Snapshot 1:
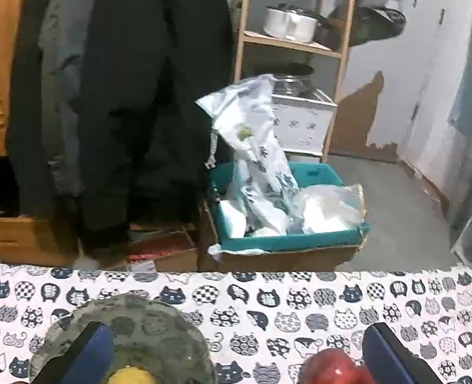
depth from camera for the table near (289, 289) 47.6 cm
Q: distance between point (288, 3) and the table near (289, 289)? 94.6 cm
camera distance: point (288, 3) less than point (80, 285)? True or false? False
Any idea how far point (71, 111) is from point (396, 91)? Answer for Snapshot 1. 178.4 cm
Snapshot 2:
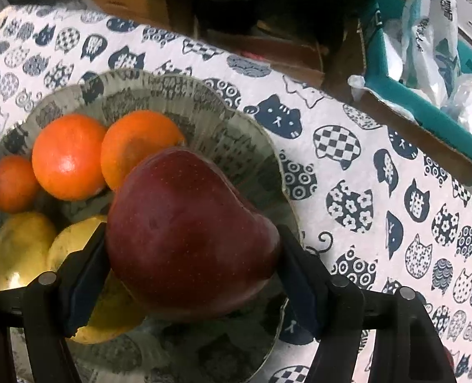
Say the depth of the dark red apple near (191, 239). 8.2 cm
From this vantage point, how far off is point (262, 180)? 17.7 cm
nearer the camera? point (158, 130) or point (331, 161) Point (158, 130)
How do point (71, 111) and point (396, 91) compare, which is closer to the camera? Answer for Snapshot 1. Point (71, 111)
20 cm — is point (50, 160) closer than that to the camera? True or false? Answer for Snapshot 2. True
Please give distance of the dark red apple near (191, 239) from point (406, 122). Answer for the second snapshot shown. 36.3 cm
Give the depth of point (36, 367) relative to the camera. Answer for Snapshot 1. 28.8 cm
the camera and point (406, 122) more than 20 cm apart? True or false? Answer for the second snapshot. True
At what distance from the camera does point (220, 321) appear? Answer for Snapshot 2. 15.6 cm
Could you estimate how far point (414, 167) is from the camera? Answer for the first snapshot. 181.1 cm
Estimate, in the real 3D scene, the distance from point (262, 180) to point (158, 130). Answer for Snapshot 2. 7.7 cm
